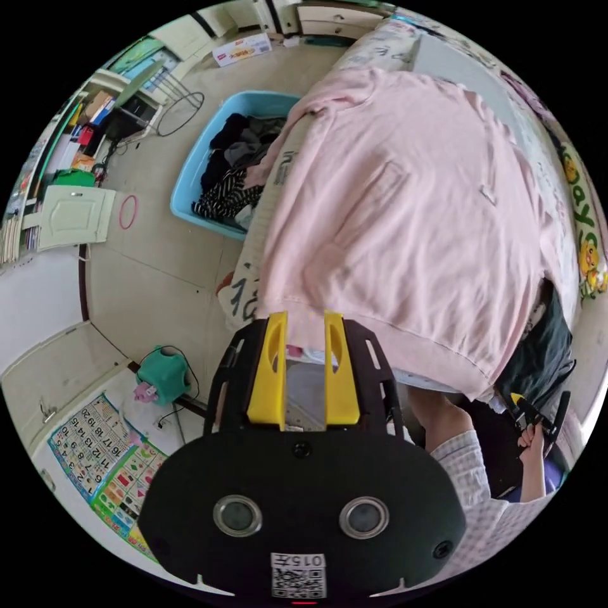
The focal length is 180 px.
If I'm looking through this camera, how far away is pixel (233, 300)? Around 326 millimetres
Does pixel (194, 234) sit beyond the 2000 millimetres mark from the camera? No
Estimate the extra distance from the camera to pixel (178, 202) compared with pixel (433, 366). Around 182 millimetres
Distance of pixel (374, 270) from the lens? Around 248 millimetres
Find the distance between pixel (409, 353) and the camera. Around 286 millimetres
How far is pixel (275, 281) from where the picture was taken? Around 273 millimetres
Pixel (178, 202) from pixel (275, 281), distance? Around 575 millimetres
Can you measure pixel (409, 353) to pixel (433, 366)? Around 75 millimetres
